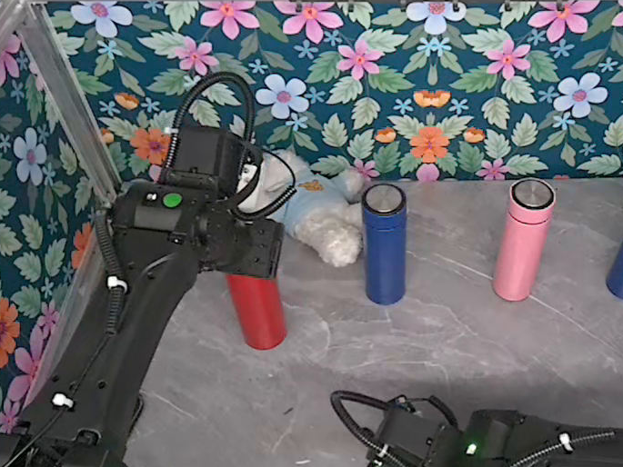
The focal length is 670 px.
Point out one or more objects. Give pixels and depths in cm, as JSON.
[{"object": "dark blue thermos", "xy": [385, 234], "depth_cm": 94.8}, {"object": "pink thermos", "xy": [523, 234], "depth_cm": 95.0}]
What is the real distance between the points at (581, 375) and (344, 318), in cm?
36.9
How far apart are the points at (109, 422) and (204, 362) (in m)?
0.553
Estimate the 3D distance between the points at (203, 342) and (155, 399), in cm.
10.7
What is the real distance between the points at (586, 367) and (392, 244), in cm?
34.2
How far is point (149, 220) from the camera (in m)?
0.555
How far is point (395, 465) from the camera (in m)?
0.641
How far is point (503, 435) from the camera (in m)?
0.603
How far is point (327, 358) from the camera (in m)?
1.004
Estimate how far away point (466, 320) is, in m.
1.050
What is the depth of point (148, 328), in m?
0.514
